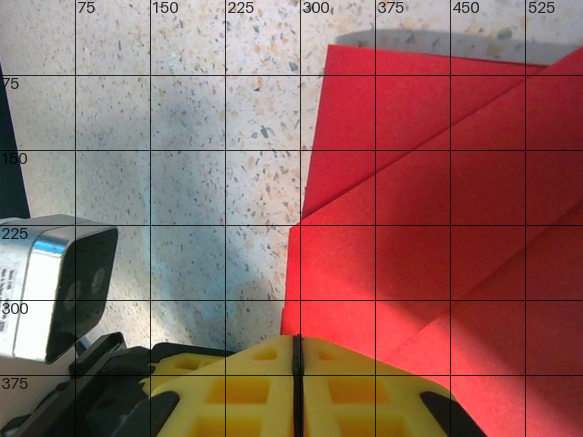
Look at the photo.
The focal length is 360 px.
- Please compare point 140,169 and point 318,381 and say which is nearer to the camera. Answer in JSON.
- {"answer": "point 318,381"}
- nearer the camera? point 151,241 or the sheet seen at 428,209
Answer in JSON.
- {"answer": "sheet seen at 428,209"}
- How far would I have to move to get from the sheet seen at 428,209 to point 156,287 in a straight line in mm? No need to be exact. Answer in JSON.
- {"answer_mm": 201}
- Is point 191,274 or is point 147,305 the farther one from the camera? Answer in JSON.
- {"answer": "point 147,305"}
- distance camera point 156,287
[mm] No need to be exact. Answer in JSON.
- {"answer_mm": 239}
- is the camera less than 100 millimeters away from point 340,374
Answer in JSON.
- {"answer": true}
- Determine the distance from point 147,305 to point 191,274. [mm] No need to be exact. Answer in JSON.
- {"answer_mm": 83}
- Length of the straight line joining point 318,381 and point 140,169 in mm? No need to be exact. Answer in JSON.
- {"answer_mm": 194}
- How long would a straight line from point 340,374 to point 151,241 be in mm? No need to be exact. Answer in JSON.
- {"answer_mm": 190}
